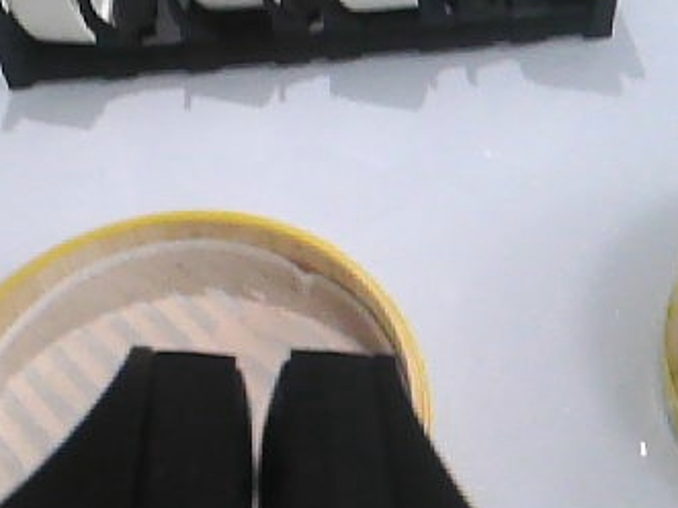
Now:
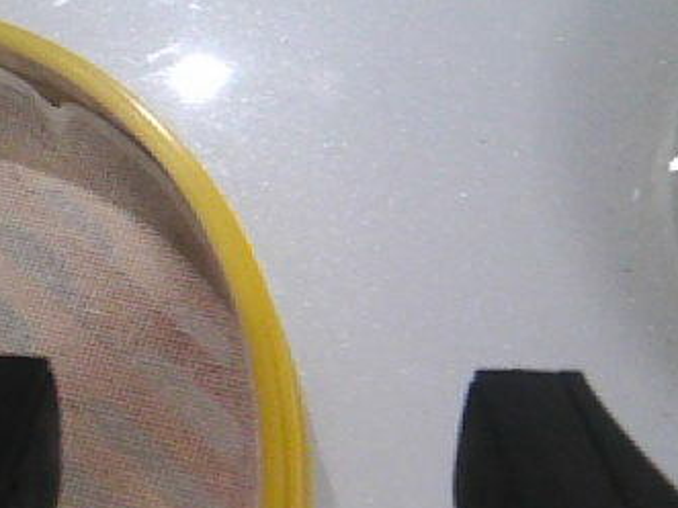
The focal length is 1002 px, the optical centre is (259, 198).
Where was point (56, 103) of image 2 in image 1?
[306, 273]
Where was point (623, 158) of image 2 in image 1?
[619, 340]
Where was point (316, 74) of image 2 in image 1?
[442, 286]
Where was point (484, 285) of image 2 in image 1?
[537, 398]
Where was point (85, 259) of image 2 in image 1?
hidden
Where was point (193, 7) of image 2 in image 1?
[373, 249]
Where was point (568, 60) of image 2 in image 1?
[588, 289]
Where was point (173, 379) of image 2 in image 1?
hidden
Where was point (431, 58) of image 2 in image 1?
[509, 283]
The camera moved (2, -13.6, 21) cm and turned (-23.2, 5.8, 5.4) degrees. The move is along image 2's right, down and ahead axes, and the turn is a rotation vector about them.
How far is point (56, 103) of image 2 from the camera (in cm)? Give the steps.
Same point in image 1: (306, 273)
Lens distortion: small
Without the rotation = (306, 273) rotated by (23.2, -5.8, -5.4) degrees = (190, -145)
Parallax in y = -145 - 103 = -248 px
Pixels from centre = -145 - 198 = -343 px
Depth = (focal length * move down - pixels from centre * move ahead) / parallax = (1002 * (-13.6) - (-343) * 21) / (-248) = (-13627.2 - (-7203)) / (-248) = -6424.2 / (-248) = 25.9 cm
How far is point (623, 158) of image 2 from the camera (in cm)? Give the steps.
Same point in image 1: (619, 340)
Lens distortion: small
Without the rotation = (619, 340) rotated by (23.2, -5.8, -5.4) degrees = (509, -101)
Parallax in y = -101 - 158 = -259 px
Pixels from centre = -101 - 198 = -299 px
Depth = (focal length * move down - pixels from centre * move ahead) / parallax = (1002 * (-13.6) - (-299) * 21) / (-259) = (-13627.2 - (-6279)) / (-259) = -7348.2 / (-259) = 28.4 cm
